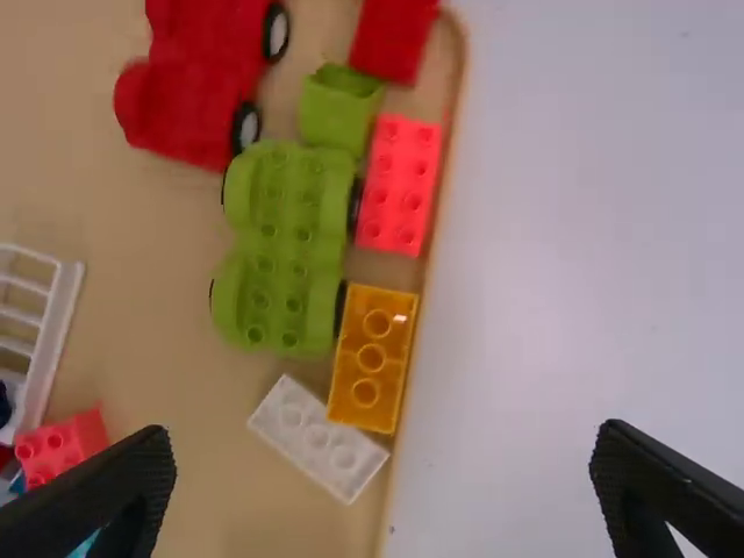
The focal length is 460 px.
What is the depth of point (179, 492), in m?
0.236
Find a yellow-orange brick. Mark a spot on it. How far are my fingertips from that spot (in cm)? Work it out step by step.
Where the fingertips would meet: pixel (384, 448), depth ~ 9.5 cm
Yellow-orange brick: pixel (372, 355), depth ~ 20.4 cm
Forward = object depth - fingertip depth = 20.4 - 9.5 = 10.9 cm
Right of the fingertips ~ -0.5 cm
Down from the fingertips ~ -0.2 cm
Distance = sqrt(forward**2 + right**2 + down**2) = sqrt(10.9**2 + (-0.5)**2 + (-0.2)**2) = 10.9 cm
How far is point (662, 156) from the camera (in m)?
0.214
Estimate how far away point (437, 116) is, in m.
0.220
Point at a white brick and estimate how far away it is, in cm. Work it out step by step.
Position in the image: (316, 436)
Edges: (263, 397), (370, 480)
Size in pixels = sqrt((370 - 263)**2 + (480 - 397)**2) = 135 px
Real size ~ 6.5 cm
Distance = focal length * real size / size in pixels = 460 * 6.5 / 135 = 22.1 cm
